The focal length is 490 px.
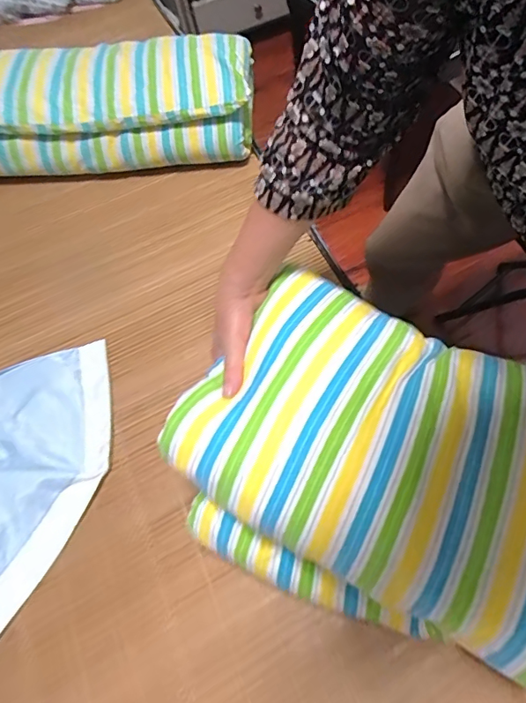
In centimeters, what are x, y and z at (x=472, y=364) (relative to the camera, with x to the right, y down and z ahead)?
(21.6, 1.2, 49.2)

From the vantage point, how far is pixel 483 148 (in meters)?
0.32

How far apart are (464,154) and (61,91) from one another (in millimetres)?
645

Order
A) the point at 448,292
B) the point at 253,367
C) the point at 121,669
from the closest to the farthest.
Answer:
the point at 253,367 < the point at 121,669 < the point at 448,292

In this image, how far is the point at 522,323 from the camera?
1137 millimetres

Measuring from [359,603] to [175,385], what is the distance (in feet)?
1.14

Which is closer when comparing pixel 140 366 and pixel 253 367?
pixel 253 367

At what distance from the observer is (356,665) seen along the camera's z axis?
554 millimetres

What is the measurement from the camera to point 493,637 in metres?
0.40

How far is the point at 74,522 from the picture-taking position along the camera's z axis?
0.65 metres

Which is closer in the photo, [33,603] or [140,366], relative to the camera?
[33,603]

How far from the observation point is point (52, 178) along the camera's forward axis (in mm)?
873

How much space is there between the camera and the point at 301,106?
1.269 ft

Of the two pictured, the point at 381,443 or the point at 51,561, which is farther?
the point at 51,561

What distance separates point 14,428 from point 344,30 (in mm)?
620

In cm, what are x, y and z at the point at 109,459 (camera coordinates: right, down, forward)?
(-19.0, 12.8, 67.8)

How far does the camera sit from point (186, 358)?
721mm

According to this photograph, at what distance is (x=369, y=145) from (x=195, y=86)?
1.580 feet

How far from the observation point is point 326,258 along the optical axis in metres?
0.78

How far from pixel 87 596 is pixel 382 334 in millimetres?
429

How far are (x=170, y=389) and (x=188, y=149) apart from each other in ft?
1.34

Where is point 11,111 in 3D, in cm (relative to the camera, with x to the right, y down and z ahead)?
(-39.5, -38.2, 77.5)

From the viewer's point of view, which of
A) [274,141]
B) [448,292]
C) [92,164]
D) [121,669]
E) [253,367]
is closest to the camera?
[274,141]
